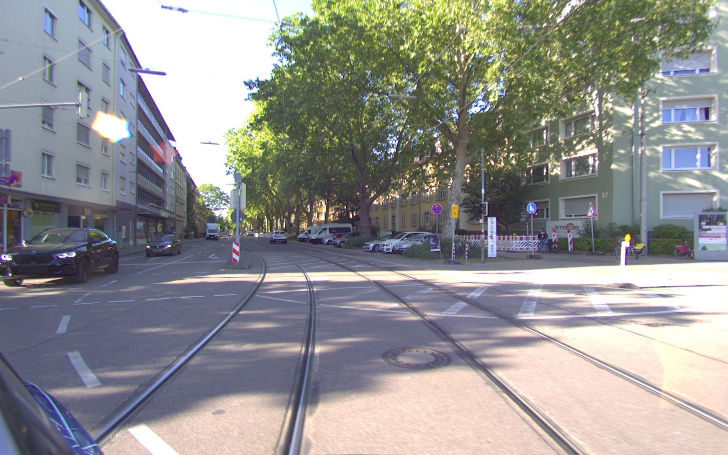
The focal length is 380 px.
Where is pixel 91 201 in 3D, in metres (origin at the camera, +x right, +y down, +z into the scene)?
(-19.21, -1.75, 27.26)

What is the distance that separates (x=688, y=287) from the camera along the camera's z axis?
34.0ft

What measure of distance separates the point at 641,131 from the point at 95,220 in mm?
38064

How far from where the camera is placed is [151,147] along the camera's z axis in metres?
47.7

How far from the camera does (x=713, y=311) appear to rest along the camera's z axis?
22.8 ft

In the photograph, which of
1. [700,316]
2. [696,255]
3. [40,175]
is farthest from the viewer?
[40,175]

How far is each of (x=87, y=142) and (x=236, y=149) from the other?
4772 cm

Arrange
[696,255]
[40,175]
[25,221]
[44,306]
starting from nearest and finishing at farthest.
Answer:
[44,306] < [696,255] < [25,221] < [40,175]

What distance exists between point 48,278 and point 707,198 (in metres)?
33.2

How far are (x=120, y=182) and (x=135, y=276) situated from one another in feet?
75.3

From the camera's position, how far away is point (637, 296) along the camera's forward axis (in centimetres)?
874

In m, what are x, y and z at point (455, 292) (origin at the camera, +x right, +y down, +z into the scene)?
(2.45, 1.63, 9.57)

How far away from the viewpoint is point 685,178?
23430mm

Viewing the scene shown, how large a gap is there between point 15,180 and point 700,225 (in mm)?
32828

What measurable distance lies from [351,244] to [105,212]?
19755 mm

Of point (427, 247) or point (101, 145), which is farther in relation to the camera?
point (101, 145)

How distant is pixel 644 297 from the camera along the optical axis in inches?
338

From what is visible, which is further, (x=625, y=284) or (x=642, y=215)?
(x=642, y=215)

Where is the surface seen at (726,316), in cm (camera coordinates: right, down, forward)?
(630, 150, 648)

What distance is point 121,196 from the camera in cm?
3394

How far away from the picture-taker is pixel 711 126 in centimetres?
2311

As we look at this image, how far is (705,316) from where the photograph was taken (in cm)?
648
